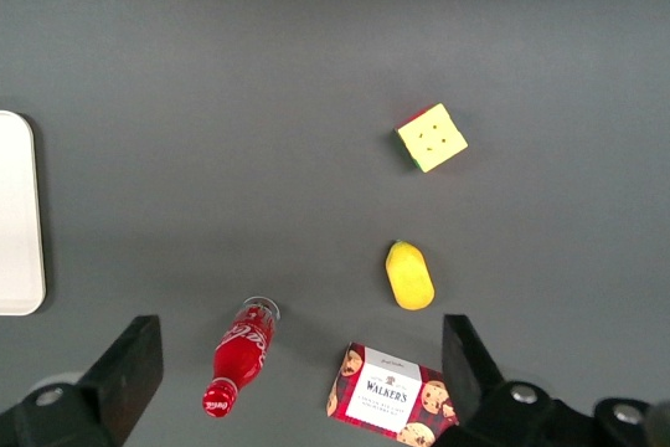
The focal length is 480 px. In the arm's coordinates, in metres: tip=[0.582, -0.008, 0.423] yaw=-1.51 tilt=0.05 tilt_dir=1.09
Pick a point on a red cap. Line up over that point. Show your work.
Red cap: pixel (220, 394)
Spot straight below the gripper: (337, 166)
Error right in the image ~ -0.105 m
Error up in the image ~ -0.189 m
Image right, in the arm's axes = (cos(yaw), sin(yaw)) = (cos(-1.51), sin(-1.51)) = (0.061, -0.998)
Image up, in the arm's axes = (-sin(yaw), cos(yaw)) = (0.998, 0.061)
Move = error right * image right + error up * image up = -0.105 * (0.061, -0.998) + (-0.189) * (0.998, 0.061) = (-0.195, 0.093) m
Target = tip + move = (0.582, -0.008) + (-0.195, 0.093) = (0.387, 0.085) m
Length of the move = sqrt((-0.195)**2 + 0.093**2) = 0.216 m
Lined up to begin with (within 0.02 m)? 0.216 >= 0.02, so no
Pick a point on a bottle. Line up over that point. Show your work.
Bottle: pixel (240, 354)
Spot straight below the gripper: (337, 166)
Error right in the image ~ -0.098 m
Error up in the image ~ -0.178 m
Image right, in the arm's axes = (cos(yaw), sin(yaw)) = (cos(-1.51), sin(-1.51)) = (0.061, -0.998)
Image up, in the arm's axes = (-sin(yaw), cos(yaw)) = (0.998, 0.061)
Move = error right * image right + error up * image up = -0.098 * (0.061, -0.998) + (-0.178) * (0.998, 0.061) = (-0.184, 0.087) m
Target = tip + move = (0.582, -0.008) + (-0.184, 0.087) = (0.398, 0.079) m
Length of the move = sqrt((-0.184)**2 + 0.087**2) = 0.204 m
Lined up to begin with (within 0.02 m)? 0.204 >= 0.02, so no
